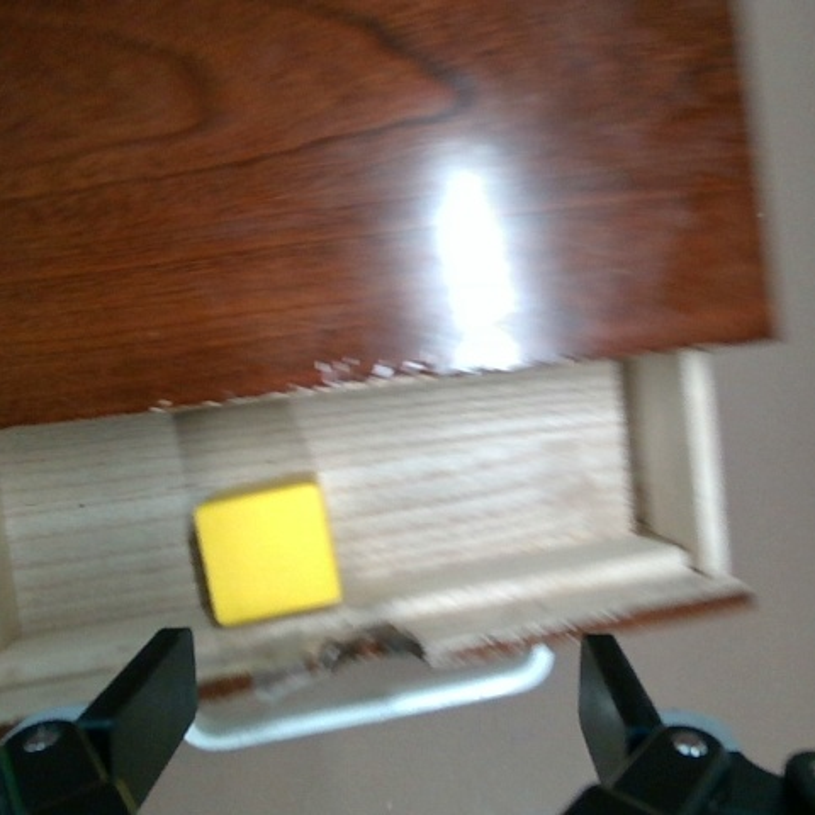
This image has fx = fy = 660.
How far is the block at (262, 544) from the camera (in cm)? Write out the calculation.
Physical size ≈ 5.5 cm
Opposite edges: (250, 488), (279, 619)
Size in pixels = sqrt((279 - 250)^2 + (619 - 488)^2) = 134 px
Depth = focal length * physical size / size in pixels = 660 * 5.5 / 134 = 27.1 cm
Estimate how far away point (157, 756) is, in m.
0.129
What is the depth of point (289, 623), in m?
0.273
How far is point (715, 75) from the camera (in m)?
0.246
